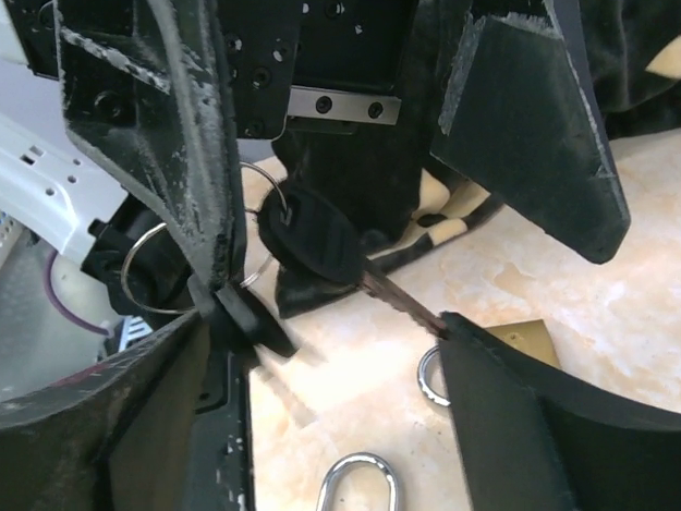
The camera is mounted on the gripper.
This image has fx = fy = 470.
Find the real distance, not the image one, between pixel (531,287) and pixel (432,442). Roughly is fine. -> 0.16 m
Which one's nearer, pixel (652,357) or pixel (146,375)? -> pixel (146,375)
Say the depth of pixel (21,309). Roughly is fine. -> 0.56 m
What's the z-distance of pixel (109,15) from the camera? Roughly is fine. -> 0.10 m
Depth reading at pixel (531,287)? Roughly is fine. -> 0.39 m
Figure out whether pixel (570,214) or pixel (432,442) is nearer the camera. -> pixel (570,214)
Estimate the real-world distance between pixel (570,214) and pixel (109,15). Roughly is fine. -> 0.12 m
